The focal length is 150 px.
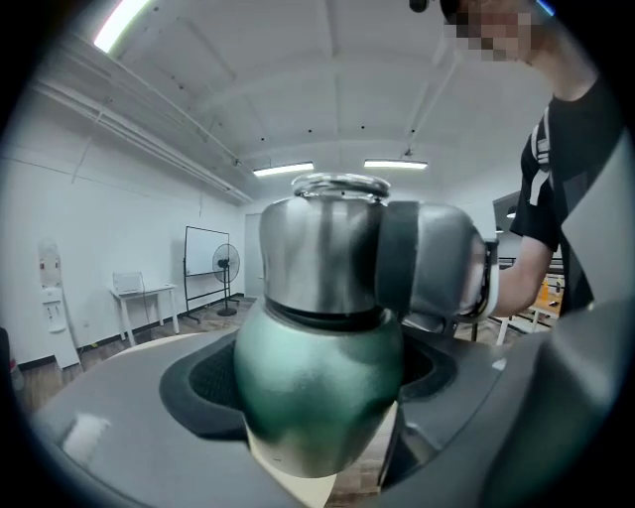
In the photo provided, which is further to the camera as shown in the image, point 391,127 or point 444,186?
point 444,186

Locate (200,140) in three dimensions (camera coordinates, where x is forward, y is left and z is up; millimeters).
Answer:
(2035, 2229, 2183)

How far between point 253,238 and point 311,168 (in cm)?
240.1

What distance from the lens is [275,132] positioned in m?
2.476

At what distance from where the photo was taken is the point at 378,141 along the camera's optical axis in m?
2.428

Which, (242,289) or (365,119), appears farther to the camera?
(242,289)

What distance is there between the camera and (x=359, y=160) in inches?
128.46

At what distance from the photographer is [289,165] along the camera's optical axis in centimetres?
239.8

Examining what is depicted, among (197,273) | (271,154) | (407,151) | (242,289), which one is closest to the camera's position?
(407,151)

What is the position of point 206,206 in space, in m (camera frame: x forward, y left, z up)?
(2.784, 2.411, 1.026)

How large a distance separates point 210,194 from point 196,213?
61.0 cm

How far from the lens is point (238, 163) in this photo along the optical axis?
2246mm

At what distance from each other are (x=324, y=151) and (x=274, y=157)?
3.961 ft

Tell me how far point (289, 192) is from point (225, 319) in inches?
128.79

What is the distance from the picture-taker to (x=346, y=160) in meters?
3.306

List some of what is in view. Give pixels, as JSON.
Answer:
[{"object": "dark green bottle", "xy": [318, 397]}, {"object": "steel lid", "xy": [322, 248]}]

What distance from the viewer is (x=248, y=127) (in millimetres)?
2244

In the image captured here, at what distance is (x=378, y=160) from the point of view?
224.5cm
